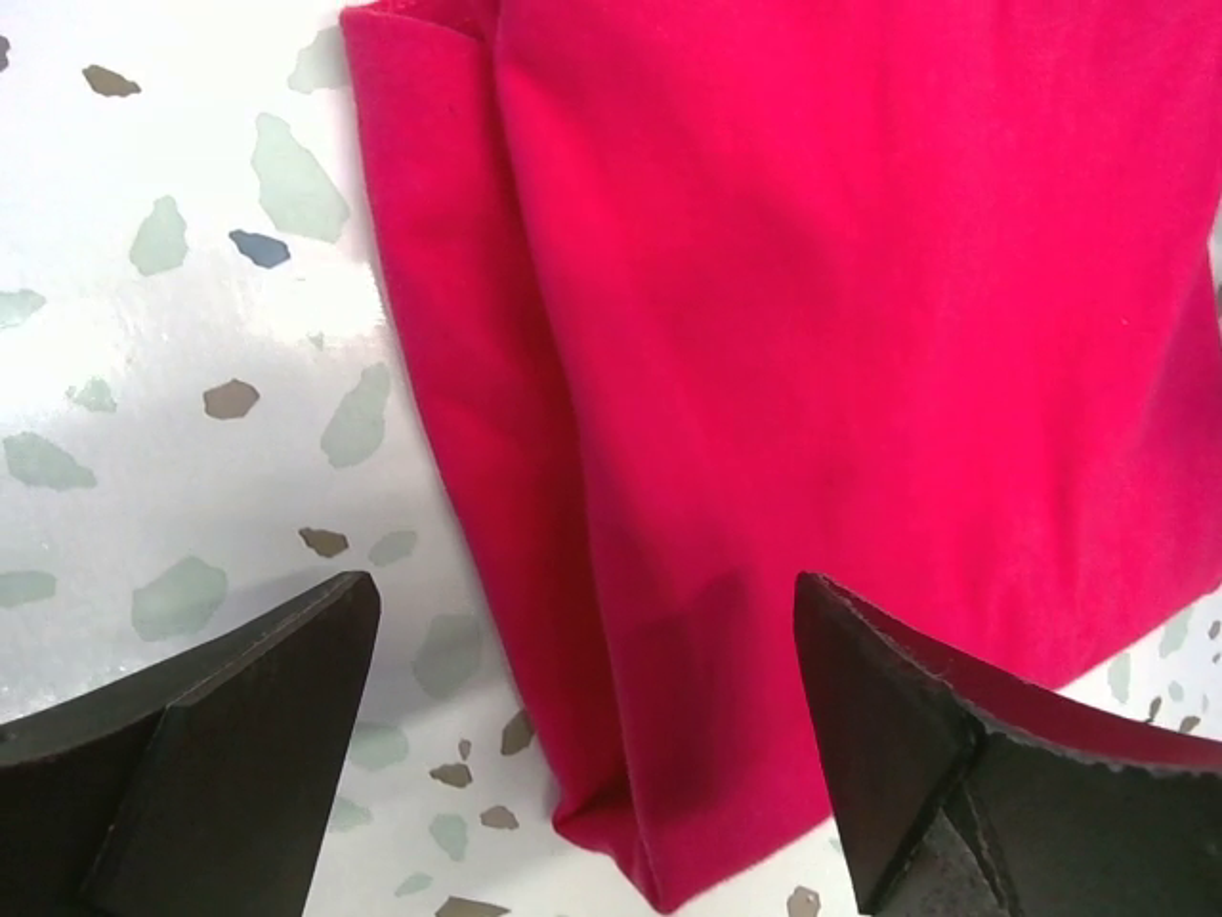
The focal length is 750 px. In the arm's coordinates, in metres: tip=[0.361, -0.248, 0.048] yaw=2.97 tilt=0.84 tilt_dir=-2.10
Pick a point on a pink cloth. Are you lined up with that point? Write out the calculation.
Pink cloth: at (778, 287)
Going straight down, the gripper lands at: (550, 566)
Offset right in the image ≈ 0.047 m
Offset up in the image ≈ 0.062 m
Image right, in the arm's axes = (cos(yaw), sin(yaw)) = (cos(2.97), sin(2.97)) = (-0.985, 0.171)
Image up, in the arm's axes = (-sin(yaw), cos(yaw)) = (-0.171, -0.985)
Move = offset right × image right + offset up × image up = 0.047 × (-0.985, 0.171) + 0.062 × (-0.171, -0.985) = (-0.057, -0.053) m
Target = tip + move = (0.361, -0.248) + (-0.057, -0.053) = (0.304, -0.301) m
Distance to move = √((-0.057)² + (-0.053)²) = 0.078 m
Lined up (within 0.02 m)? 0.078 ≥ 0.02, so no
